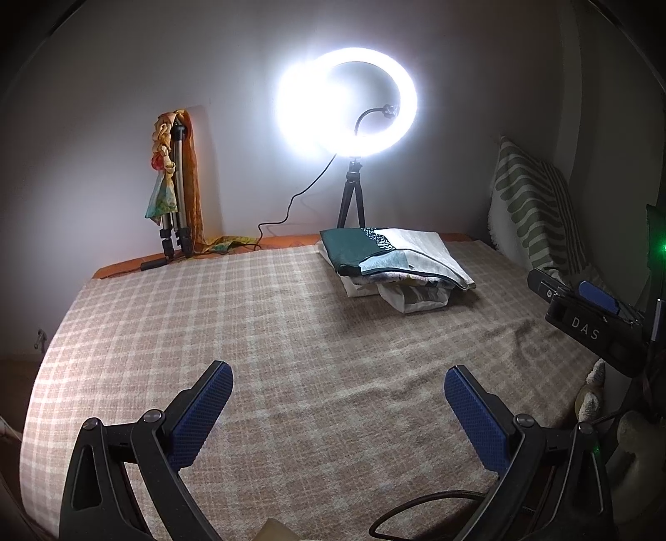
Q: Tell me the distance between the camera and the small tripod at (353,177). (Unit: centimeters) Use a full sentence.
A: The estimated depth of the small tripod at (353,177) from the camera is 54.1 centimeters.
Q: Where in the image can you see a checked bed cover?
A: (249,333)
